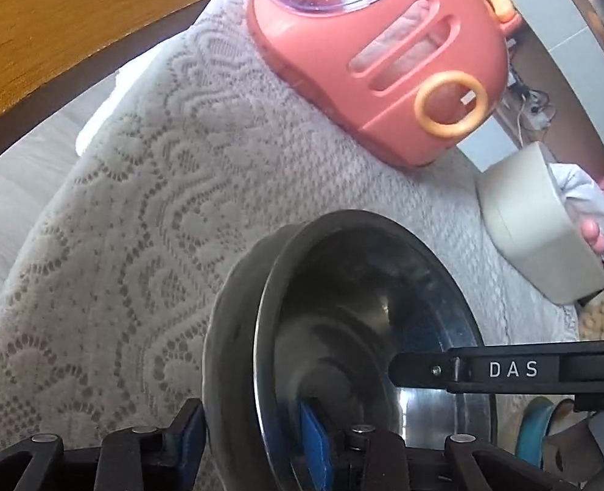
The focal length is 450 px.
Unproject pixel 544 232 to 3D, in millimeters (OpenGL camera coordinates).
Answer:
(272, 21, -459)

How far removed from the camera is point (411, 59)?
11.98 inches

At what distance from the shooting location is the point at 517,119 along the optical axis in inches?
68.01

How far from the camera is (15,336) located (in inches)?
5.80

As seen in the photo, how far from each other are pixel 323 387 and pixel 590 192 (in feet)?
1.480

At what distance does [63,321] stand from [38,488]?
0.372 feet

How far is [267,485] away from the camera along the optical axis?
0.122m

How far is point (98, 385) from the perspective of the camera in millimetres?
162

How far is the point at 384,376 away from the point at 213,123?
0.579 feet

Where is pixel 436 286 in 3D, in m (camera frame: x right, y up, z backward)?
(0.069, -0.020, -0.226)

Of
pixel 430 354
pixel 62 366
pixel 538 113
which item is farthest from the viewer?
pixel 538 113

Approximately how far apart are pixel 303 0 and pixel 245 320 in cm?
25.3

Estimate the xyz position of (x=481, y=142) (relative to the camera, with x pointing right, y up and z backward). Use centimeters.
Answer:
(72.4, 42.2, -170.0)

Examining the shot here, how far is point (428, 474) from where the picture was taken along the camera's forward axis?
0.288 feet

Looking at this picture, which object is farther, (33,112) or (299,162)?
(299,162)

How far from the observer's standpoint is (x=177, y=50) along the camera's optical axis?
280 millimetres

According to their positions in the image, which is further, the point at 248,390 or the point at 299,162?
the point at 299,162

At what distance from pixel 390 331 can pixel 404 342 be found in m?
0.010

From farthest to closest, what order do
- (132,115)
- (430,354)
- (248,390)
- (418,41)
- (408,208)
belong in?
(408,208), (418,41), (132,115), (430,354), (248,390)

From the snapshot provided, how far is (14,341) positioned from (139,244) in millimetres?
75

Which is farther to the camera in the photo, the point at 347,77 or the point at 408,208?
the point at 408,208

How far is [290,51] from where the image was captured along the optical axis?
317 mm

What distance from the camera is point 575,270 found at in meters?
0.503
